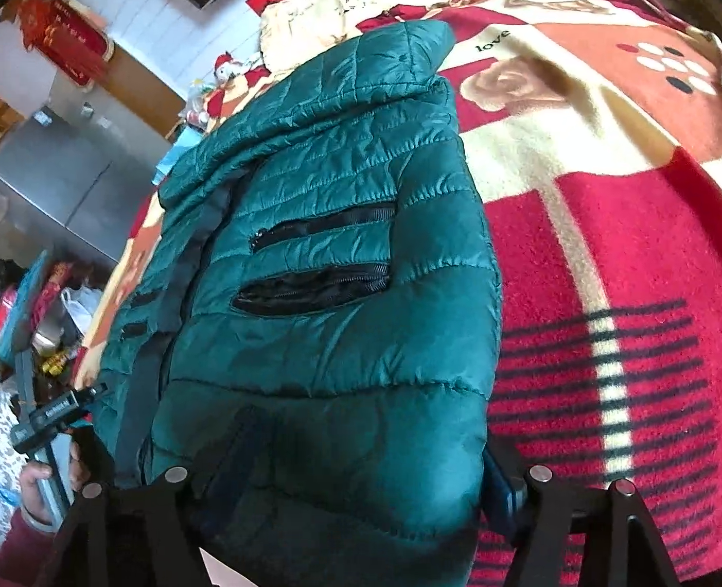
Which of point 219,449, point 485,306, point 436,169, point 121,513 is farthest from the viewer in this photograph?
point 436,169

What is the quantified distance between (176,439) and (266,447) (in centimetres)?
7.7

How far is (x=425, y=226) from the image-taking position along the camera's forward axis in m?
0.137

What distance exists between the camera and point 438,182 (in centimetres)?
14.6

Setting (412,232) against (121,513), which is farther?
(412,232)

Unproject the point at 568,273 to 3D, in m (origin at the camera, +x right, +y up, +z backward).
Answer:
(0.089, 0.011, -0.116)

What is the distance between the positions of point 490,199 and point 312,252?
0.104m

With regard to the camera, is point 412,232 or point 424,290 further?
point 412,232

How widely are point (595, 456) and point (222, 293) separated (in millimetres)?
225

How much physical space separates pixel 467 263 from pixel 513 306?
1.29 inches

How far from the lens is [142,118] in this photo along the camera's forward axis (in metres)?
1.396

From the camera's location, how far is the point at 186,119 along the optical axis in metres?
1.169

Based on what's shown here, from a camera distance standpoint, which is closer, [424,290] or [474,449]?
[474,449]

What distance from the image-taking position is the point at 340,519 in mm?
86

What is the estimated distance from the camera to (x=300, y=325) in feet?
0.483

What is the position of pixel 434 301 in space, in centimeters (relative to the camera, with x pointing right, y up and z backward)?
(2.6, -0.3, -11.1)

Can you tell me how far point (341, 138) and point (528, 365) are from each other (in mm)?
217

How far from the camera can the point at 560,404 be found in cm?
9.6

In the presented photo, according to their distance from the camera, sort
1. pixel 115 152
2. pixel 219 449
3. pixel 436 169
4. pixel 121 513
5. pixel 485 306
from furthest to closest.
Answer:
pixel 115 152 → pixel 436 169 → pixel 485 306 → pixel 219 449 → pixel 121 513

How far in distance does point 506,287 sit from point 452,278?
0.122 ft

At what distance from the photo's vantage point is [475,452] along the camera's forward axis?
0.082 meters

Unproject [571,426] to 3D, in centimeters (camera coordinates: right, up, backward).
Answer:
(7.8, -4.6, -9.0)

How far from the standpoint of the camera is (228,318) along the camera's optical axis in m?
0.183
